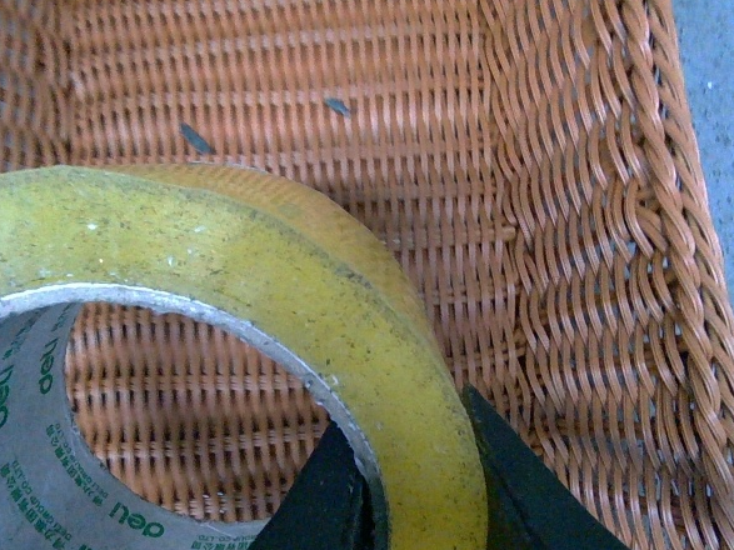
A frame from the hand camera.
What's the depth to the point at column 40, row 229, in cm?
6.5 cm

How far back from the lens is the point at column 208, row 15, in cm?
20.3 cm

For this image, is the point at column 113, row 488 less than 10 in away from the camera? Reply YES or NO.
YES

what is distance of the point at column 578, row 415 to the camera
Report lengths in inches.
6.4 in

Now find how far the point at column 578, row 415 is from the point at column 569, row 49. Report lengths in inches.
4.8 in

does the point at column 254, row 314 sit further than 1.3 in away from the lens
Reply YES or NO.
YES

